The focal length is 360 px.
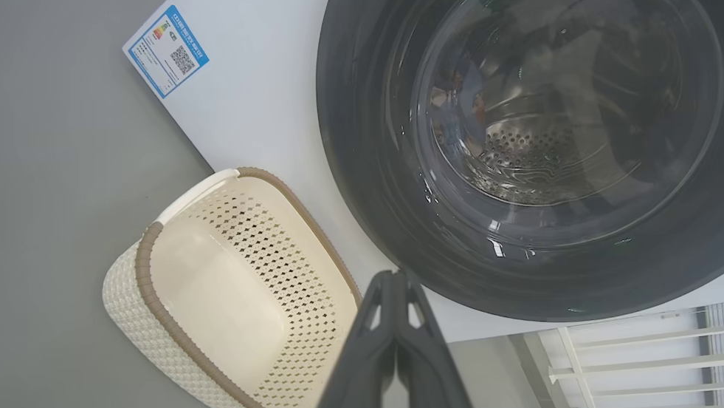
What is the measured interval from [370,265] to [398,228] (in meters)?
0.12

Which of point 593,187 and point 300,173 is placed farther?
point 300,173

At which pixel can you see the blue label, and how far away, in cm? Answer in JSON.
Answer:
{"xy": [167, 51], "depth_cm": 46.0}

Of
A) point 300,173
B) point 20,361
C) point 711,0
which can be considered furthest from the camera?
point 300,173

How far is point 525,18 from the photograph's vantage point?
0.33 m

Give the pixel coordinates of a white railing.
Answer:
[671,372]

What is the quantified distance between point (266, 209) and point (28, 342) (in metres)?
0.26

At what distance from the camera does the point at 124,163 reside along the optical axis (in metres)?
0.47

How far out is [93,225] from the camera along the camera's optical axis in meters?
0.42

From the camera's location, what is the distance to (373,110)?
1.256ft

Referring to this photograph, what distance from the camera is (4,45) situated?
15.70 inches

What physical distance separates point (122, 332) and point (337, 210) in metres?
0.27

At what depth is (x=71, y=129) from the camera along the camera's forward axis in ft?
1.41

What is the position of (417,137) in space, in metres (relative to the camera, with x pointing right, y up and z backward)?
(0.063, 0.075, -0.411)

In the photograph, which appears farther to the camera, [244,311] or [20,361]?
[244,311]

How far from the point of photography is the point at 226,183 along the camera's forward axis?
17.09 inches

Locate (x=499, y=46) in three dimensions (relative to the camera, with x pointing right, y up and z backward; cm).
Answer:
(13.5, 15.5, -34.9)

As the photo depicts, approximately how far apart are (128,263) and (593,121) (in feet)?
1.54

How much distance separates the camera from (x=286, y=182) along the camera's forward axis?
50.5 centimetres
